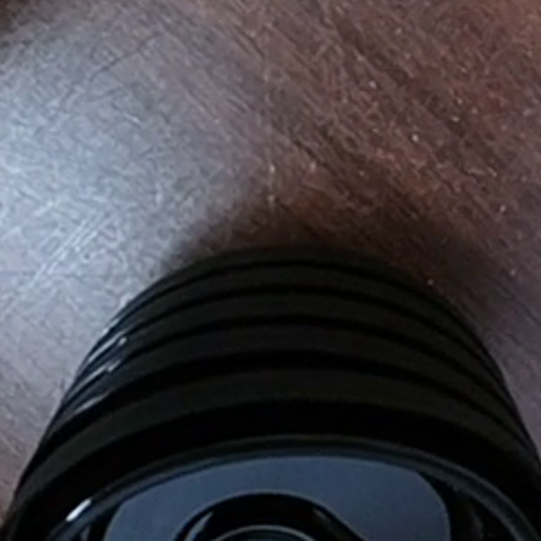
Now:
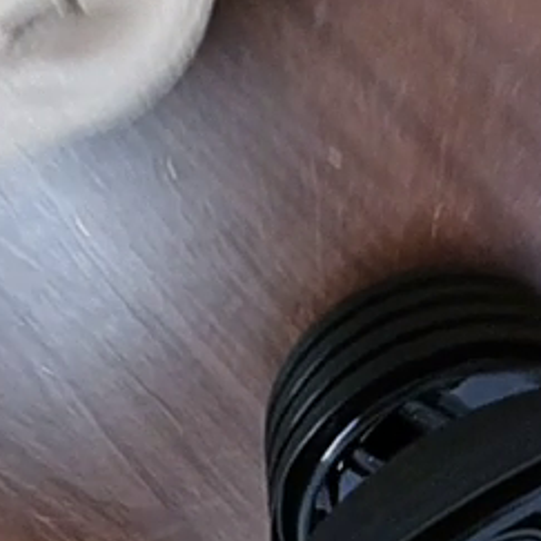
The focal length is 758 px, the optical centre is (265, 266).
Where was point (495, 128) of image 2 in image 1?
[331, 49]
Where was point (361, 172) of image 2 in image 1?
[165, 130]
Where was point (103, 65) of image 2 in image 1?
out of view
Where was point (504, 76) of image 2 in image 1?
out of view
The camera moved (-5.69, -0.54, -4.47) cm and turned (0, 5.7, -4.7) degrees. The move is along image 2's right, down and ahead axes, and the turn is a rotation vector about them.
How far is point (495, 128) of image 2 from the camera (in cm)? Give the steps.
Same point in image 1: (331, 49)
Lens distortion: too large to triangulate
Estimated depth ~ 18.6 cm
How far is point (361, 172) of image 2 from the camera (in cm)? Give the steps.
Same point in image 1: (165, 130)
Lens distortion: small
With the camera's turn undone = (165, 130) rotated by (0, -5.7, 4.7) degrees = (99, 117)
Disparity in x = 99 - 361 = -262 px
Pixels from centre = 99 - 265 = -166 px
Depth = (focal length * move right - pixels from centre * move ahead) / disparity = (758 * (-5.69) - (-166) * (-4.47)) / (-262) = (-4313.02 - 742.02) / (-262) = -5055.04 / (-262) = 19.3 cm
